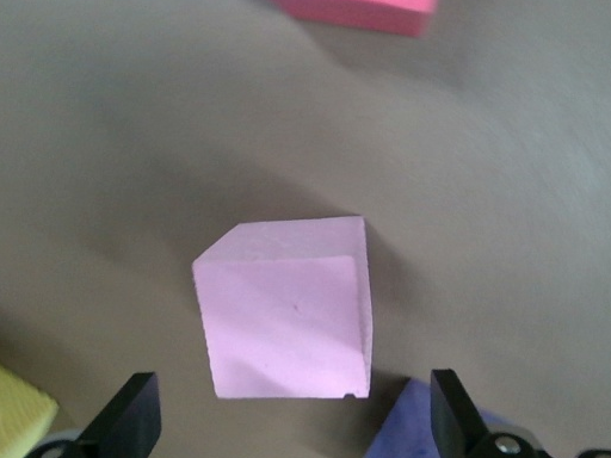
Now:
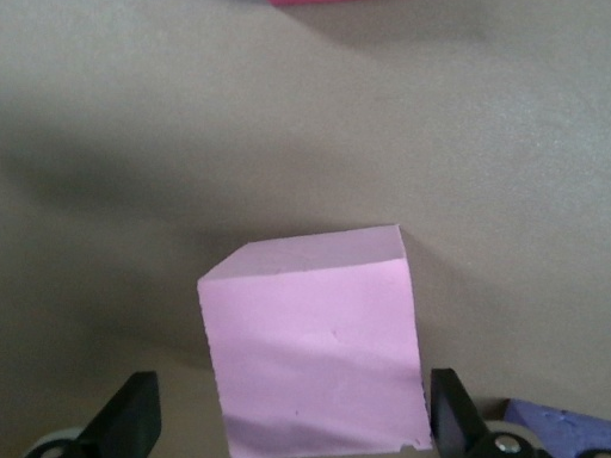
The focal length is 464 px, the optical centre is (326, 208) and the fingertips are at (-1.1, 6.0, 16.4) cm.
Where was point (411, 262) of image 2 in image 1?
[367, 250]
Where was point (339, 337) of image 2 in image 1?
[300, 311]
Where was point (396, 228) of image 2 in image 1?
[361, 219]
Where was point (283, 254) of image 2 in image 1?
[264, 240]
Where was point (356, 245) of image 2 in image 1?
[323, 235]
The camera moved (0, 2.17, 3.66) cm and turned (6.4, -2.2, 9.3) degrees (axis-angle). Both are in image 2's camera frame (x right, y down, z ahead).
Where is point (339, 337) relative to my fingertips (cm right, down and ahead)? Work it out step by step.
Same point in image 1: (300, 311)
Lens distortion: small
Corrected for the turn = (300, 311) rotated by (-6.4, 2.2, -9.3) degrees = (339, 368)
Shift in y = 368 - 337 = 31 px
Pixels from centre = 368 - 208 = 160 px
Depth = (focal length × move down - pixels from centre × move ahead) / shift = (464 × 2.17 - 160 × 3.66) / 31 = (1006.88 - 585.6) / 31 = 421.28 / 31 = 13.6 cm
Right of the camera = (x - centre x) × depth / focal length = (339 - 326) × 13.6 / 464 = 0.4 cm
Down from the camera = (y - centre y) × depth / focal length = (337 - 208) × 13.6 / 464 = 3.8 cm
From the fingertips = (right, down, depth) - fingertips = (0.4, 3.8, 13.6) - (-1.1, 6.0, 16.4) = (1.5, -2.2, -2.8) cm
Would closing now pinch that exact spot? no
